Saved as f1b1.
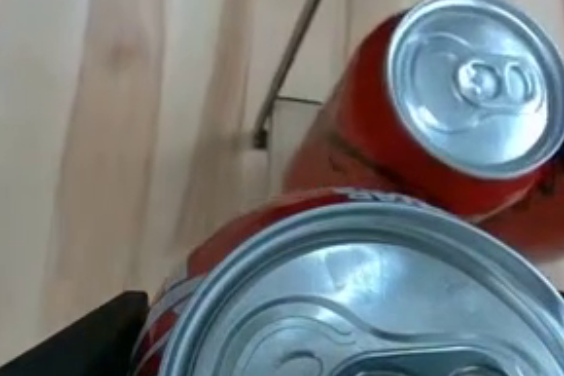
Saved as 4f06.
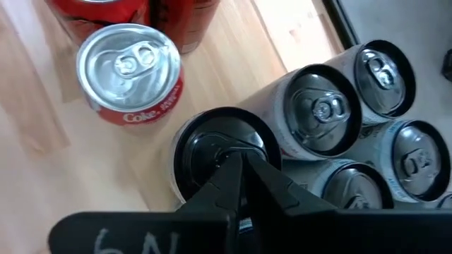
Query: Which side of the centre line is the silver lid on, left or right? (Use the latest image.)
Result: left
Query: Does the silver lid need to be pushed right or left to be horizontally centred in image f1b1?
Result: left
